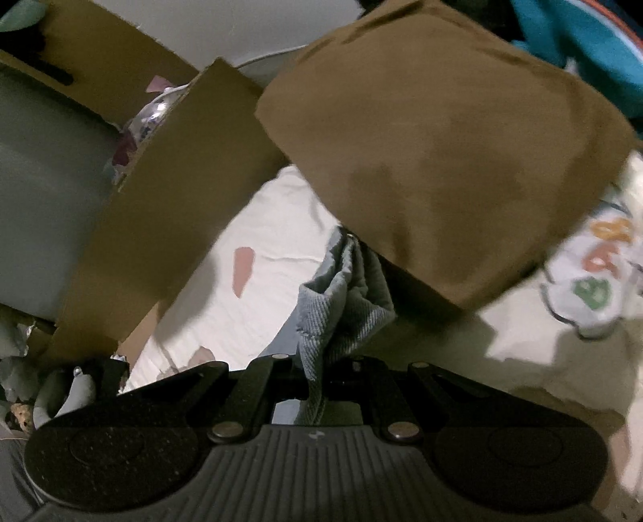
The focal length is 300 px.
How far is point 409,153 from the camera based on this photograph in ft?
0.704

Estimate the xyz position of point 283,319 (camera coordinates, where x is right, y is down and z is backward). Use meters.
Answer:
(-0.051, 0.051, -0.353)

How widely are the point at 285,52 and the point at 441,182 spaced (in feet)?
0.894

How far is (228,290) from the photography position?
1.415ft

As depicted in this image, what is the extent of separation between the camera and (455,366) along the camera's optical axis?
0.748ft

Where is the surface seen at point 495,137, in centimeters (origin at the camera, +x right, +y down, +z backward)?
(13.3, -10.9, -18.9)

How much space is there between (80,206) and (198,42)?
0.359m

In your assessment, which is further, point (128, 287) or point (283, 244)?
point (128, 287)

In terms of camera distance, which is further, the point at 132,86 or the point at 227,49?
the point at 132,86

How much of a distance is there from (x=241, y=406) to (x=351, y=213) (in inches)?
7.42

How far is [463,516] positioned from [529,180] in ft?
0.744

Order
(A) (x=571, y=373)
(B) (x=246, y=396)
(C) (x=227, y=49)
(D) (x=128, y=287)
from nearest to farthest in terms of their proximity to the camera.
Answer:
(B) (x=246, y=396) → (A) (x=571, y=373) → (C) (x=227, y=49) → (D) (x=128, y=287)

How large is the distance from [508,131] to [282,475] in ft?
0.838

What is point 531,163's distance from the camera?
0.178 m

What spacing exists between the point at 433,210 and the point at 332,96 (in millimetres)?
145

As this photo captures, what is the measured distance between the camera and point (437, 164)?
0.677 feet

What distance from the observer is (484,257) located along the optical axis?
0.197 meters

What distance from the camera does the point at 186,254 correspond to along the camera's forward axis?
494 mm

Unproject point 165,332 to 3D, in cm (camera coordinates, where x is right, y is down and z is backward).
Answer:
(-30.6, 10.8, -50.8)

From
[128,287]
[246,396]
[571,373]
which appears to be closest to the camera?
[246,396]

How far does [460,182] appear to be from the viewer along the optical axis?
7.88 inches

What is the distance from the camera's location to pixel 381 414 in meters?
0.063

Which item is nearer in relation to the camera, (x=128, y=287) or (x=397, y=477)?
(x=397, y=477)
